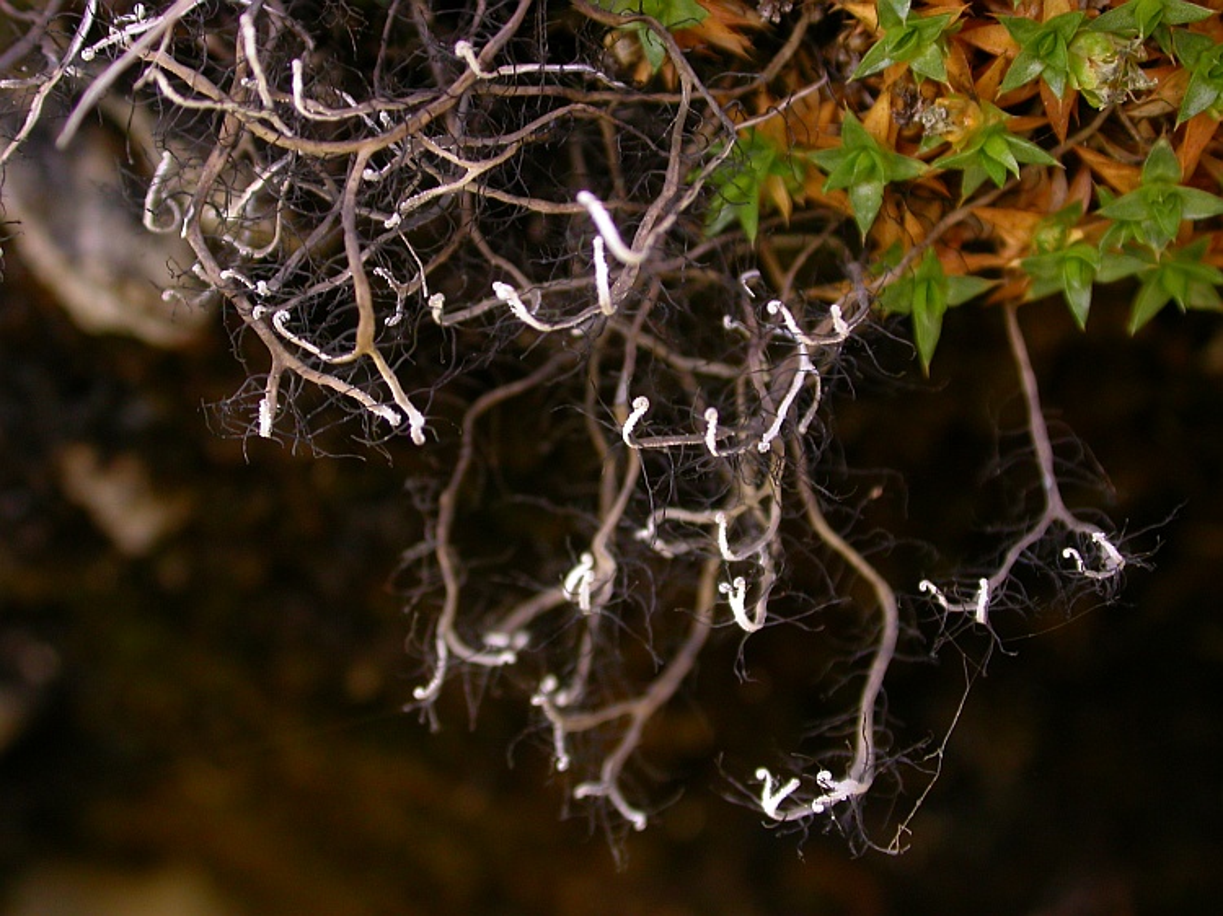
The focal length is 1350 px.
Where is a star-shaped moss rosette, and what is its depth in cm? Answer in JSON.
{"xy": [863, 170], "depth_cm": 5.4}
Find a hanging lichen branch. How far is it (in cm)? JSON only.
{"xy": [1047, 514], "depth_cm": 5.8}
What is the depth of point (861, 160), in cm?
5.4
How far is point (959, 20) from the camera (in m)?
0.052
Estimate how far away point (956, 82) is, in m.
0.053
